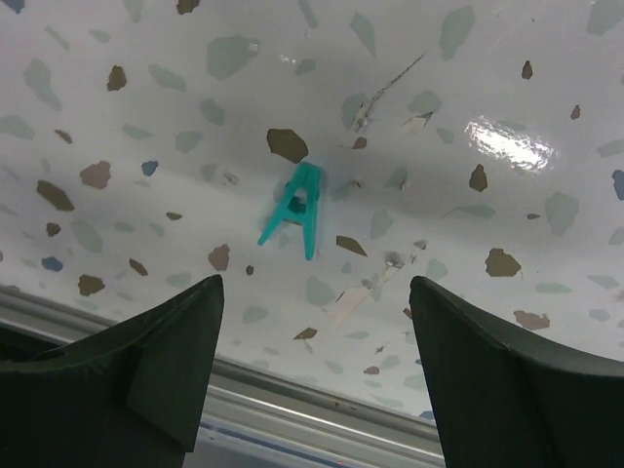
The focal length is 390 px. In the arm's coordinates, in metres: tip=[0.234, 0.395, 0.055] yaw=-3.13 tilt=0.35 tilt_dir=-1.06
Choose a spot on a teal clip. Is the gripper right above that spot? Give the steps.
Teal clip: pixel (293, 210)
Spot straight below the gripper: (333, 226)
Gap right in the picture ≈ -0.017 m
Gap up in the picture ≈ 0.012 m
Picture right, in the arm's axes = (cos(yaw), sin(yaw)) = (cos(-3.13), sin(-3.13)) = (-1.000, -0.012)
Picture up, in the arm's axes = (-sin(yaw), cos(yaw)) = (0.012, -1.000)
Move = gap right × picture right + gap up × picture up = -0.017 × (-1.000, -0.012) + 0.012 × (0.012, -1.000) = (0.017, -0.012) m
New position = tip + move = (0.234, 0.395) + (0.017, -0.012) = (0.251, 0.383) m
Length of the move = √(0.017² + (-0.012)²) = 0.021 m
Lined up (within 0.02 m)? 0.021 ≥ 0.02, so no
